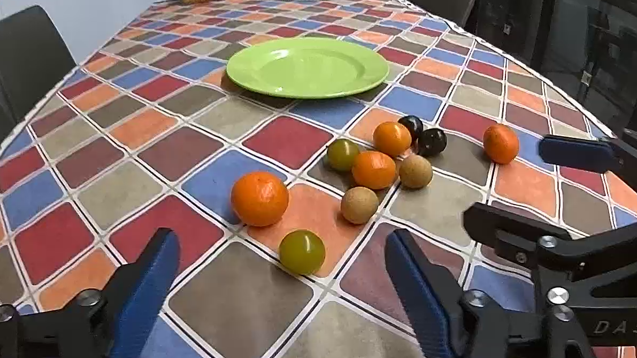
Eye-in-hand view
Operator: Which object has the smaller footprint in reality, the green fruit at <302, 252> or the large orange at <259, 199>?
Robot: The green fruit
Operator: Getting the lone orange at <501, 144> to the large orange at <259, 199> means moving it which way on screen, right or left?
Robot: Left
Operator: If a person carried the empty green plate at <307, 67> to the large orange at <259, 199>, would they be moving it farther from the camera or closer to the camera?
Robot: Closer
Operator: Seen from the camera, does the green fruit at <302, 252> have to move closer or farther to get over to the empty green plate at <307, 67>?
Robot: Farther
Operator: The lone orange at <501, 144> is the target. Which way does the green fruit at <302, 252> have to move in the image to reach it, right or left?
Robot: Right
